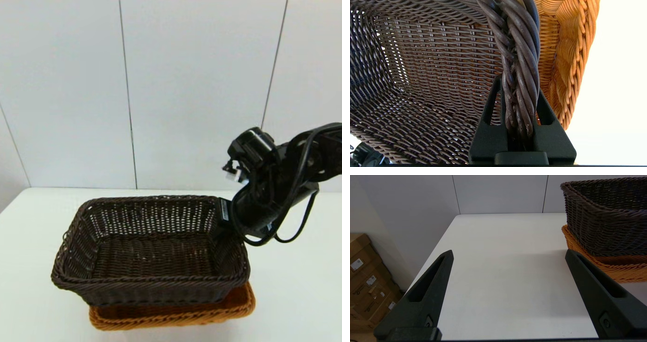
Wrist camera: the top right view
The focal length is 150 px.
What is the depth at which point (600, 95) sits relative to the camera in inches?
13.20

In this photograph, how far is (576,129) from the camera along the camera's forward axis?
0.382 metres

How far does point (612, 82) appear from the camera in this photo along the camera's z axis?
0.315 metres

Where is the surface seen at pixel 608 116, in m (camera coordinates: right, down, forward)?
(0.253, 0.077, 0.343)

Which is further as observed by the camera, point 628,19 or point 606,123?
point 606,123

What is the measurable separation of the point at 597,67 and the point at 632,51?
62 millimetres

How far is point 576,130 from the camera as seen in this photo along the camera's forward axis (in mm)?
383

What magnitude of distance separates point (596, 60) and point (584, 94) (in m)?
0.082

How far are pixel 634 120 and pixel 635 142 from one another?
55 millimetres

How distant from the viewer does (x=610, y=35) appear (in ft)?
0.946

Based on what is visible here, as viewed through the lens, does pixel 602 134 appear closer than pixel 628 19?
No

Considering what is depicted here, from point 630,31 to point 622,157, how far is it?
0.292 meters

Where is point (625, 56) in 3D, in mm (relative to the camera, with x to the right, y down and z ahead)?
(245, -54, 290)

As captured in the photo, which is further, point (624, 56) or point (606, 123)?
point (606, 123)

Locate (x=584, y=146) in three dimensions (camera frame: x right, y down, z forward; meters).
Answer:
(0.223, 0.164, 0.390)

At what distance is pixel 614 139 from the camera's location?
35.3 cm

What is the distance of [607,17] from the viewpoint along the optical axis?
0.922 ft

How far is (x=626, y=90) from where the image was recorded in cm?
30.9

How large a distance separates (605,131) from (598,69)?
15.7cm

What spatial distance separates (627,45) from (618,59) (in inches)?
1.10

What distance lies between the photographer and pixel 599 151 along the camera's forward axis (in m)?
0.379
